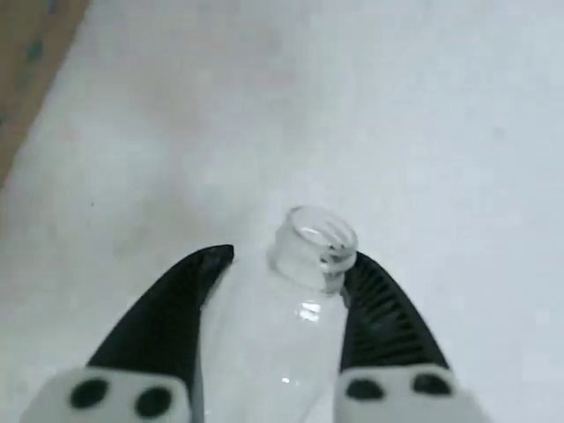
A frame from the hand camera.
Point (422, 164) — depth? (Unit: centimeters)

16.4

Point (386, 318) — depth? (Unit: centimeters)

10.0

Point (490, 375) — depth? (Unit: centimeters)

21.0

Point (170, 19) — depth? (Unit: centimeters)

14.1

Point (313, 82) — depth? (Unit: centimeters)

14.8

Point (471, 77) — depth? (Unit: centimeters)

15.1

